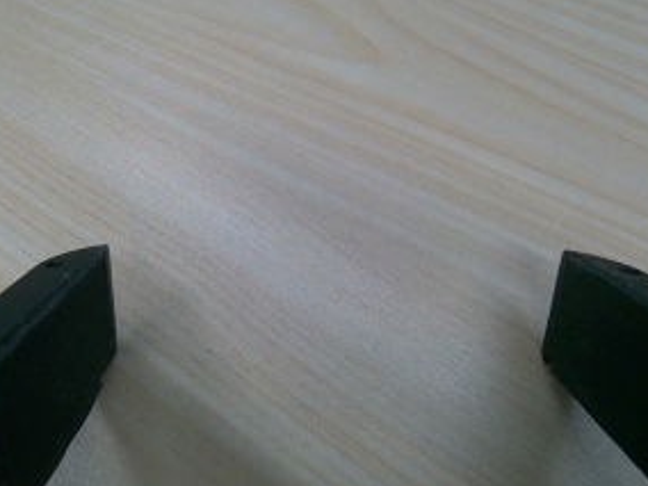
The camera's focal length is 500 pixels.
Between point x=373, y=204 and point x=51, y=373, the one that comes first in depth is point x=51, y=373.
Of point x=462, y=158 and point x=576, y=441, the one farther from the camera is point x=462, y=158.
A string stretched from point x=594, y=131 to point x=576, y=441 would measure 3.1 inches.
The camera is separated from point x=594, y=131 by 5.3 inches.
